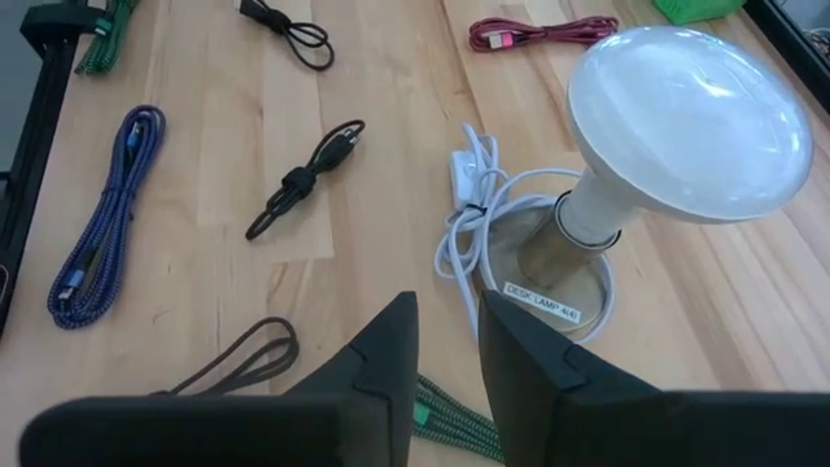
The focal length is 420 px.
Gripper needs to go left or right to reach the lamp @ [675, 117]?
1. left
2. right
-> 2.
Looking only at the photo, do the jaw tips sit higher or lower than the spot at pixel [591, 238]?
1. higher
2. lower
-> 2.
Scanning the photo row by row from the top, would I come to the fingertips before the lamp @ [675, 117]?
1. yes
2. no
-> 2.
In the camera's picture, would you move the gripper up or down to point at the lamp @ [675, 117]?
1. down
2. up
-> 2.
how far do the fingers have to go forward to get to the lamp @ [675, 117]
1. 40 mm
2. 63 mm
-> 2.
